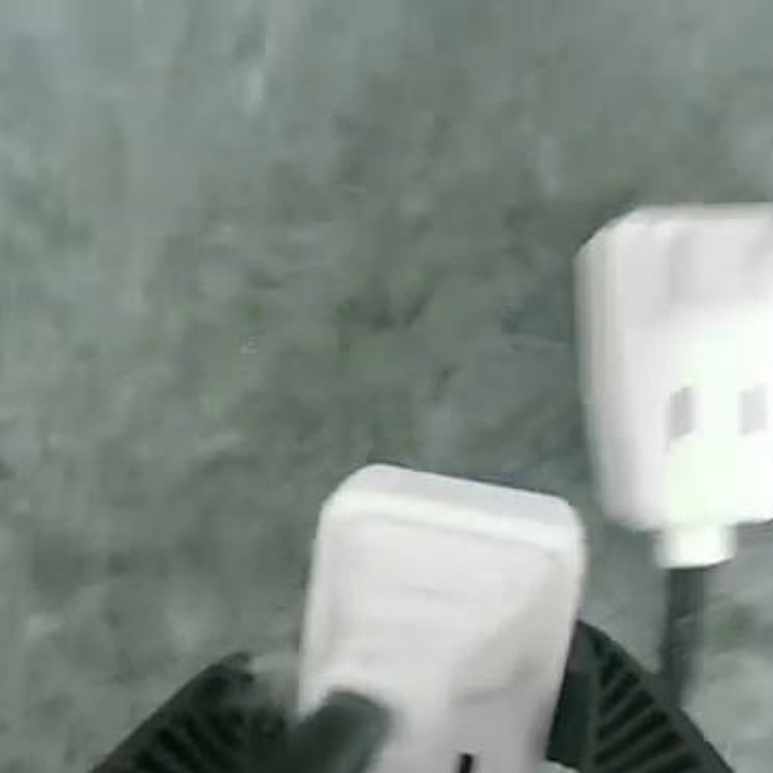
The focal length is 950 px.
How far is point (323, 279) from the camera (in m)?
0.16
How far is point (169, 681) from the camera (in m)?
0.16
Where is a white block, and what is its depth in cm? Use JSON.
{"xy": [447, 571], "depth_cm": 11.0}
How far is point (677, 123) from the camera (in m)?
0.16
